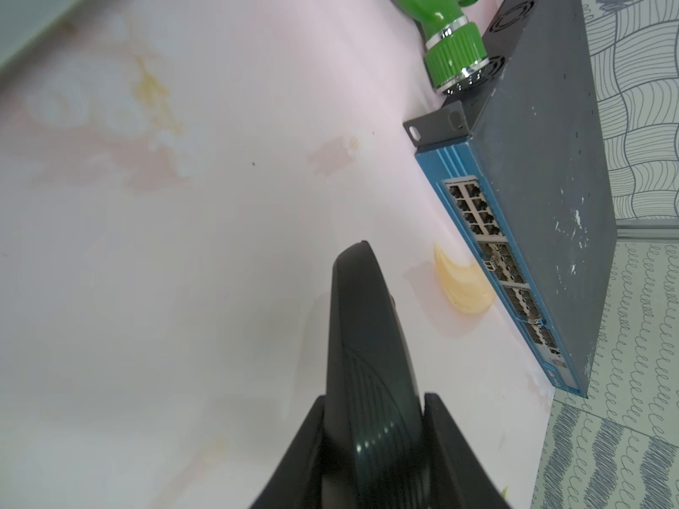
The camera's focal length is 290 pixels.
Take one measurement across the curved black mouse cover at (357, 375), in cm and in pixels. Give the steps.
True size ~ 2.5 cm
Endpoints: (327, 375), (413, 375)
Size in pixels = 413 - 327 = 86 px
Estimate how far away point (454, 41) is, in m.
0.18
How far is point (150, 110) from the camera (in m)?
0.11
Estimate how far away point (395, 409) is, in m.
0.07
